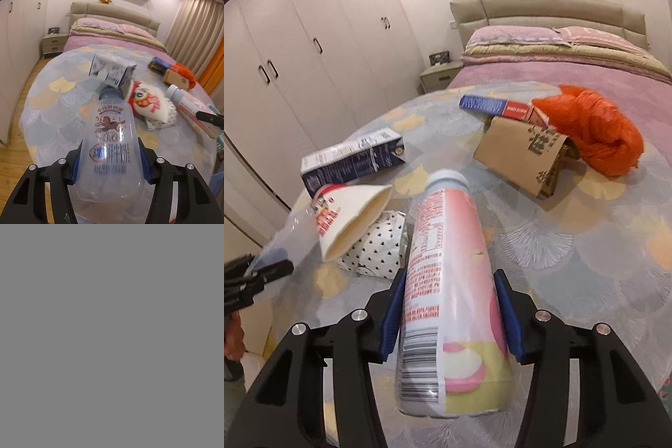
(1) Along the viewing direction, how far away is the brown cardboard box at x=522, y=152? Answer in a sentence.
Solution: The brown cardboard box at x=522, y=152 appears at a camera distance of 16.0 centimetres.
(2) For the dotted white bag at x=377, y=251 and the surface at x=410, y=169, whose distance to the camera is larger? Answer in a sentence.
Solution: Looking at the dotted white bag at x=377, y=251 and the surface at x=410, y=169, the one further back is the surface at x=410, y=169.
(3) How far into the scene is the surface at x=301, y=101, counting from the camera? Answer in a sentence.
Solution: In this image, the depth of the surface at x=301, y=101 is roughly 79.1 centimetres.
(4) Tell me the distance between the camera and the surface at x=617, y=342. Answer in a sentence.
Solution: The camera sees the surface at x=617, y=342 at a depth of 5.1 centimetres.
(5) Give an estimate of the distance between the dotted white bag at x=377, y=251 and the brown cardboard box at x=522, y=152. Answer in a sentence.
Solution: The distance of the dotted white bag at x=377, y=251 from the brown cardboard box at x=522, y=152 is about 14.8 centimetres.
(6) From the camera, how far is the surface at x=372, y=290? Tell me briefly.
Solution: The surface at x=372, y=290 is at a depth of 17.5 centimetres.
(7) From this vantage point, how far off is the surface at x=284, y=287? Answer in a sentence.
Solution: From the viewpoint of this photo, the surface at x=284, y=287 is 21.7 centimetres away.
